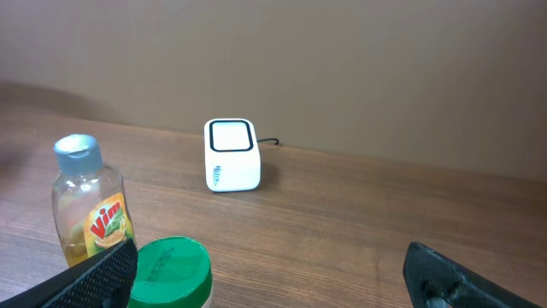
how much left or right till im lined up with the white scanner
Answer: 6.4 centimeters left.
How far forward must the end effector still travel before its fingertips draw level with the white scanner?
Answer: Around 33.5 centimeters.
